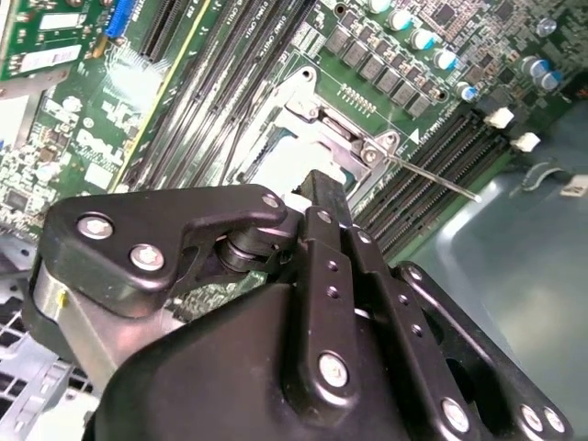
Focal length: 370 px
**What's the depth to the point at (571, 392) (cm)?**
12.5cm

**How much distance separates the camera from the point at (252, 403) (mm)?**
61mm

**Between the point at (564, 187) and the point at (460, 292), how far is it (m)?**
0.070m

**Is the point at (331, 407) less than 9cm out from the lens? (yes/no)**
yes

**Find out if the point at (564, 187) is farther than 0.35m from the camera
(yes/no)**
no

